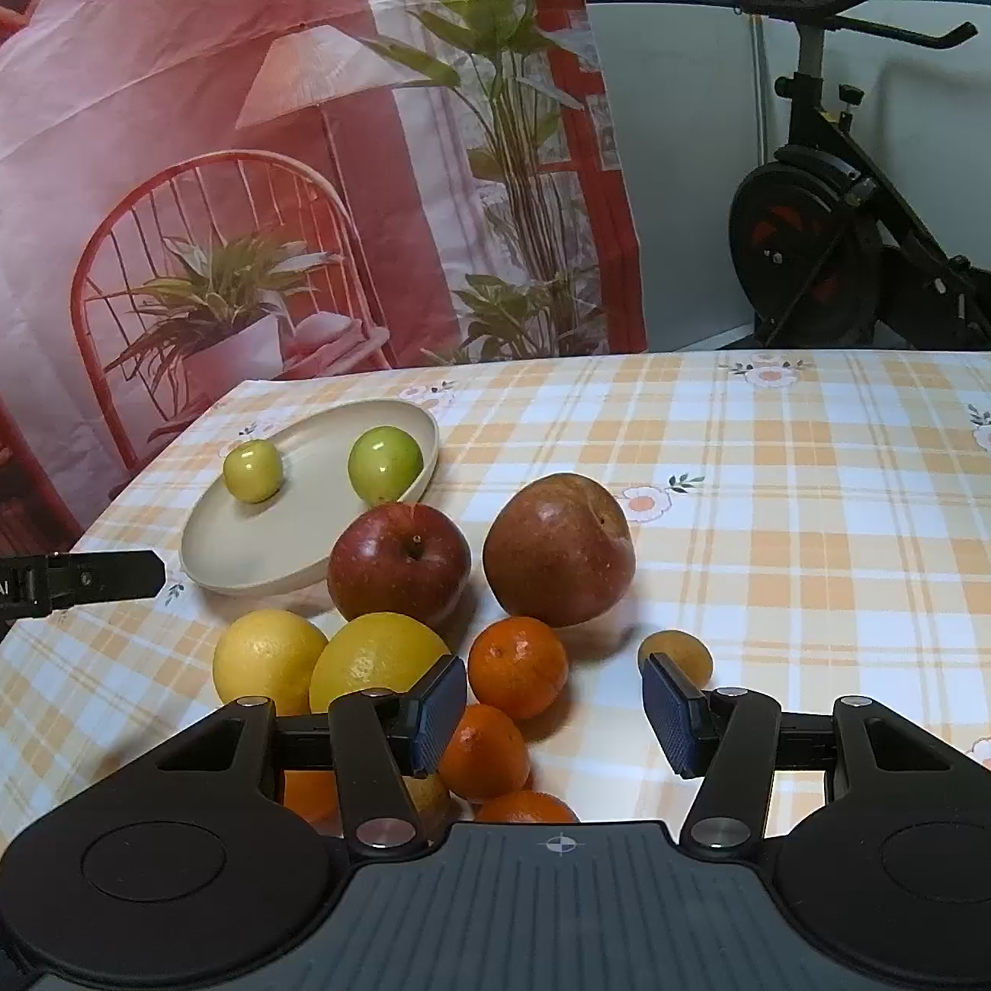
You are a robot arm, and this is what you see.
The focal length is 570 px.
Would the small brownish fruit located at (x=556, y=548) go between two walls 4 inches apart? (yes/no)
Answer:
yes
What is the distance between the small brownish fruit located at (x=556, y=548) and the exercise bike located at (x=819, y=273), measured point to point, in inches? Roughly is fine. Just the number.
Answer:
48
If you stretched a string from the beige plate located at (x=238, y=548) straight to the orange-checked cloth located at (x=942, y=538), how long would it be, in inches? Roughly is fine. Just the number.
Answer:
17
